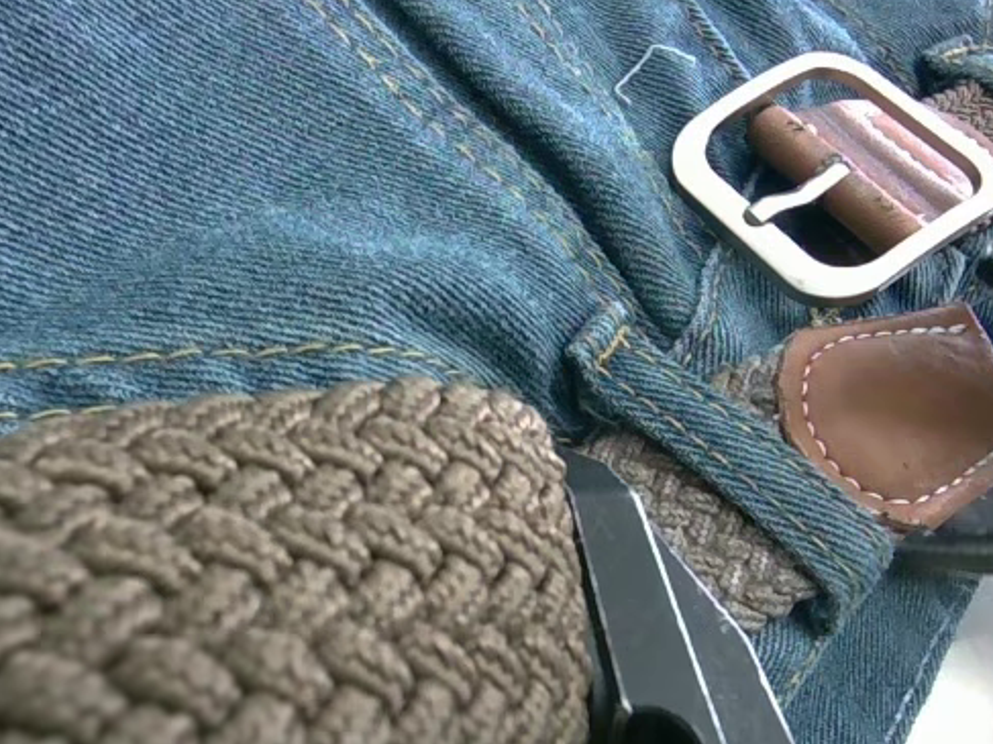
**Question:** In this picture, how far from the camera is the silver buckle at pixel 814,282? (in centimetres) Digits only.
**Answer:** 11.7

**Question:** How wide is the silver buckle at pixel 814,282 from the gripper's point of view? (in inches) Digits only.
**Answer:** 1.5

